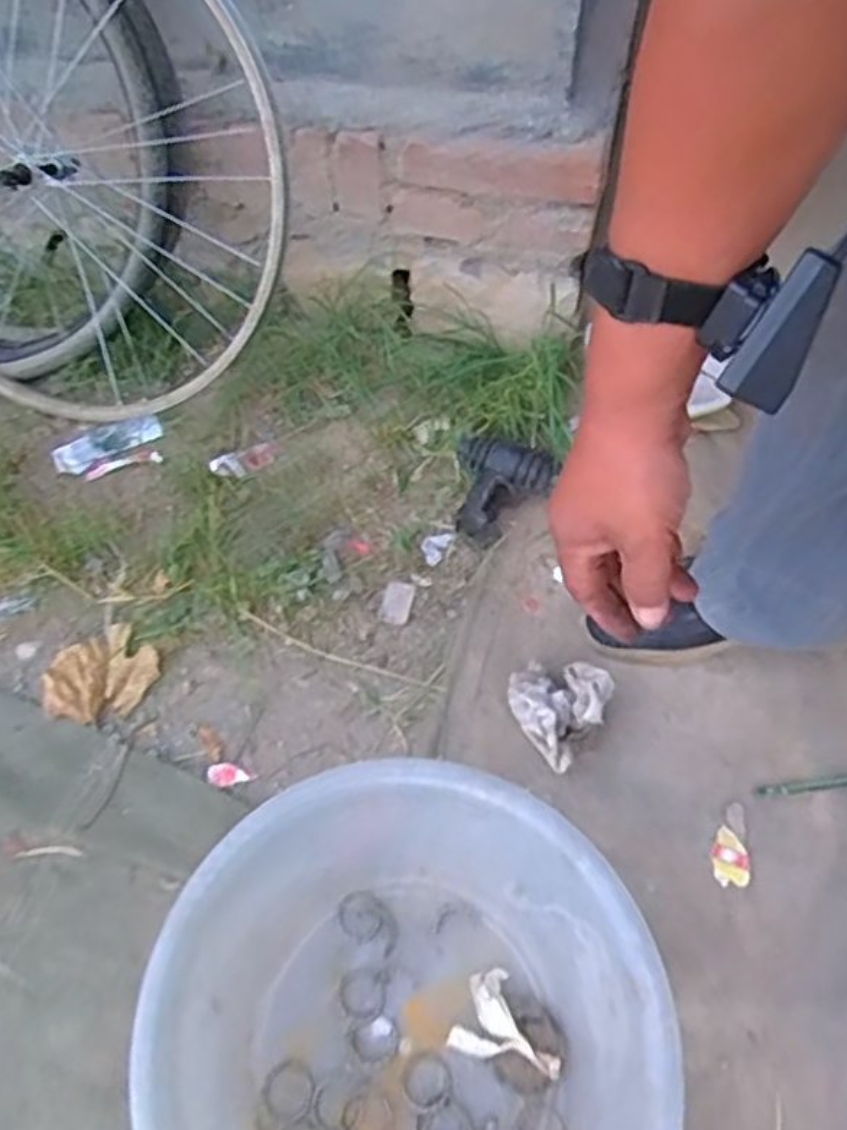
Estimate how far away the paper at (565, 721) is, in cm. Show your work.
Edges: (563, 667), (563, 774)
Actual size ~ 9.9 cm
Apparent size = 774 - 667 = 107 px
Focal length ~ 890 px
Distance = focal length * actual size / apparent size = 890 * 9.9 / 107 = 82.3 cm
